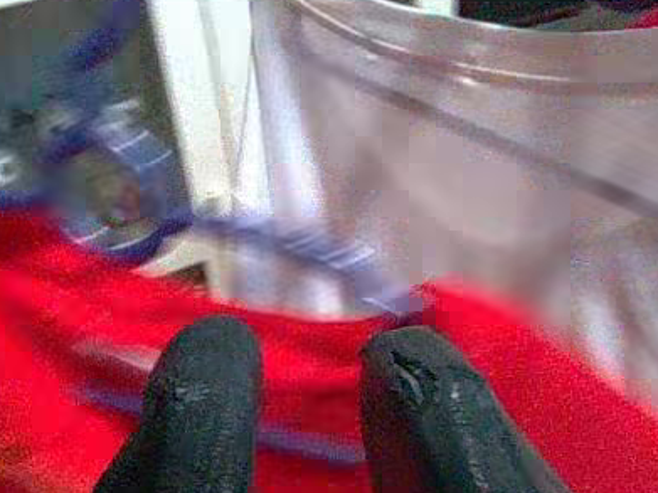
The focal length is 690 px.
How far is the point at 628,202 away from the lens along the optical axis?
32.4cm

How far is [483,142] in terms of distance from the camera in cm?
34.1

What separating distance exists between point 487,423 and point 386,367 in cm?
1.6

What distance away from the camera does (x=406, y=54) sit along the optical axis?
0.341 meters

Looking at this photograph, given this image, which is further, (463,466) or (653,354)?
(653,354)

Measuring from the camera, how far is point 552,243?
1.149 ft

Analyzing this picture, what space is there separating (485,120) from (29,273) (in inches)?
8.71

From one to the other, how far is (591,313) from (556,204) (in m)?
0.055

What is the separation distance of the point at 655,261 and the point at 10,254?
26.5 cm

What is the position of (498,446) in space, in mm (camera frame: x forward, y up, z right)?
(68, -20, 17)

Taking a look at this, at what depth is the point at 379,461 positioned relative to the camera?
0.278ft

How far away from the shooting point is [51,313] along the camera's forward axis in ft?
0.648

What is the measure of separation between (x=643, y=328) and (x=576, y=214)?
61 millimetres

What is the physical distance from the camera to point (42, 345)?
0.630 feet

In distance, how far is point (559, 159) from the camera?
1.131ft

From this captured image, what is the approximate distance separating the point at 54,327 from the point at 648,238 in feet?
0.835

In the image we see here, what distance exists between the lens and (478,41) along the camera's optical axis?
319 millimetres

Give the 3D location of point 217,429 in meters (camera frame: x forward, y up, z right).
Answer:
(0.067, -0.018, -0.011)

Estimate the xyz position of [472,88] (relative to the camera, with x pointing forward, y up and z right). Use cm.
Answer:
(33.1, 7.2, 6.5)
